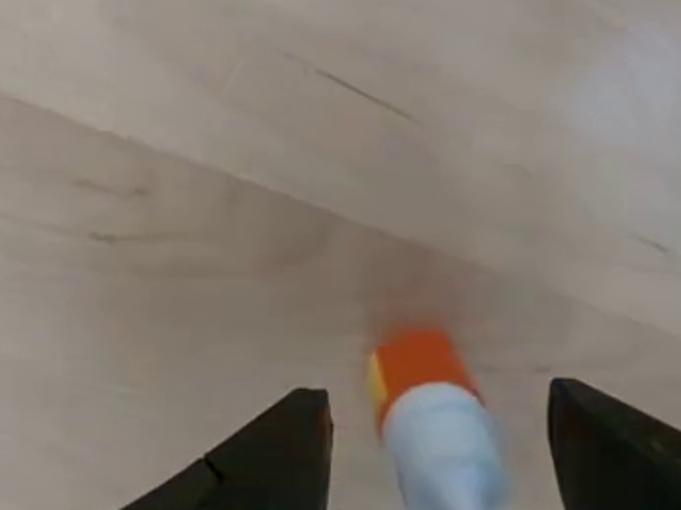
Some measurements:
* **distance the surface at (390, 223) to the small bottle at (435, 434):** 3.9 centimeters.
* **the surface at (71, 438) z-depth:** 11.9 centimeters.
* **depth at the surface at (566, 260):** 11.4 centimeters.
